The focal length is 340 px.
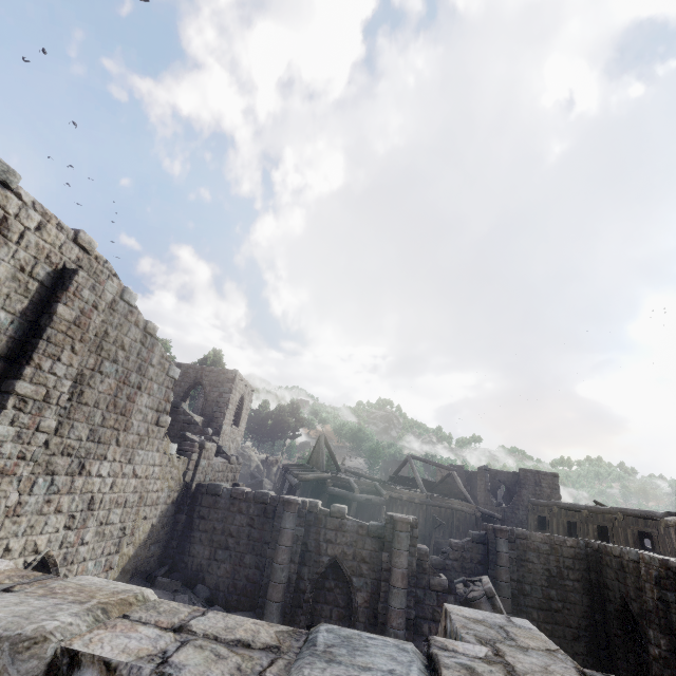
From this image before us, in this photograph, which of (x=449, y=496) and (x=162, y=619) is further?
(x=449, y=496)

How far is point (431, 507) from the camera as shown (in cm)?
2856

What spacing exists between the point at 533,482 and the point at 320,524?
100 ft

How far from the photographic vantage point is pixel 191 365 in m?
29.5

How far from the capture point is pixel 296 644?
1863 mm

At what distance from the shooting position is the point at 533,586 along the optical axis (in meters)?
16.7

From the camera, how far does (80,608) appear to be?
1794 mm

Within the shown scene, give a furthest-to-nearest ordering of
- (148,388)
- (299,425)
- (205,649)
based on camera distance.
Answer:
(299,425), (148,388), (205,649)

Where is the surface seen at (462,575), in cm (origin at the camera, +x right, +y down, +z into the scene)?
(629, 1203, 1714)

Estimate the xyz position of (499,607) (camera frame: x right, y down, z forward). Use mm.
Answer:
(5890, 9868, 12359)

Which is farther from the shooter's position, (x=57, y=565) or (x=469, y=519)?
(x=469, y=519)

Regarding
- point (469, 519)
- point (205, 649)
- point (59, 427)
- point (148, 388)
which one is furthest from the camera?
point (469, 519)

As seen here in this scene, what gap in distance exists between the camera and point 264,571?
44.7ft

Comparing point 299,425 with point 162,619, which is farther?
point 299,425

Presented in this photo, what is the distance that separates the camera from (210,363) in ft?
197

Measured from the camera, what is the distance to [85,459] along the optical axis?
9.95 m

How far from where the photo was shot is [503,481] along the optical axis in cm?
4028

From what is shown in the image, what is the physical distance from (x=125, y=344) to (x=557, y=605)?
22230mm

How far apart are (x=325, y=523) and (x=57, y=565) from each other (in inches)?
350

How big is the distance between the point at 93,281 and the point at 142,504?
8.43m

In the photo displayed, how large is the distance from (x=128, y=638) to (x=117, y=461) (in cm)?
1170

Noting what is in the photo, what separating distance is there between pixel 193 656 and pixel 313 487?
2946cm

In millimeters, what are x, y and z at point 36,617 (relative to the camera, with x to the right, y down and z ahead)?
(-1455, 1348, 1631)
